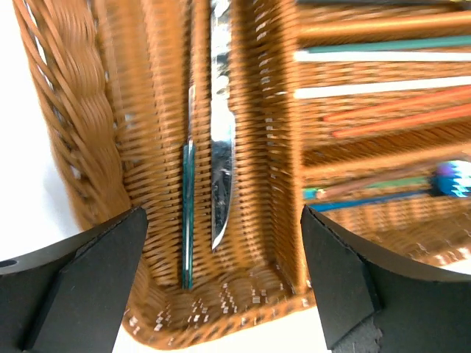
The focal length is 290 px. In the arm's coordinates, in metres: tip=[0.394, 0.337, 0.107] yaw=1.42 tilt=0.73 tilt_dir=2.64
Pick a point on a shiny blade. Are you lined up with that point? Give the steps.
Shiny blade: pixel (221, 162)
Spot straight below the gripper: (199, 182)
Error right in the image ≈ 0.015 m
Error up in the image ≈ 0.015 m
Image right, in the arm's axes = (cos(yaw), sin(yaw)) = (cos(1.42), sin(1.42)) = (0.150, 0.989)
Image up, in the arm's axes = (-sin(yaw), cos(yaw)) = (-0.989, 0.150)
Move = error right × image right + error up × image up = 0.015 × (0.150, 0.989) + 0.015 × (-0.989, 0.150) = (-0.013, 0.017) m
Target = tip + move = (0.394, 0.337) + (-0.013, 0.017) = (0.381, 0.354) m
Length of the move = √((-0.013)² + 0.017²) = 0.021 m
Lined up (within 0.02 m)? 0.021 ≥ 0.02, so no
